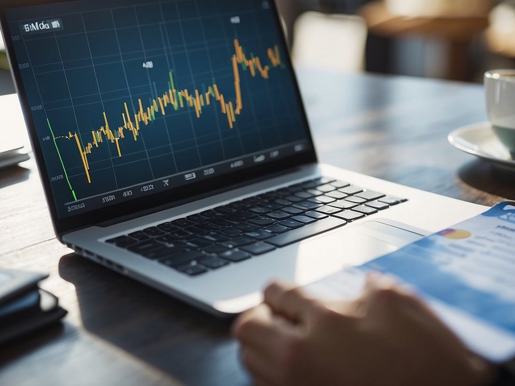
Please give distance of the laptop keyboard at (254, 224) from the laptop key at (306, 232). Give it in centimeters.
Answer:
4.6 cm
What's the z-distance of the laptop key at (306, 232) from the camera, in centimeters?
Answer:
86.8 cm
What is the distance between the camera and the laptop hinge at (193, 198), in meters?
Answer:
0.965 m
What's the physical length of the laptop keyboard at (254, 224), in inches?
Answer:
9.9 in
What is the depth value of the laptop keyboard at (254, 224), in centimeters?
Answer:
88.6 cm
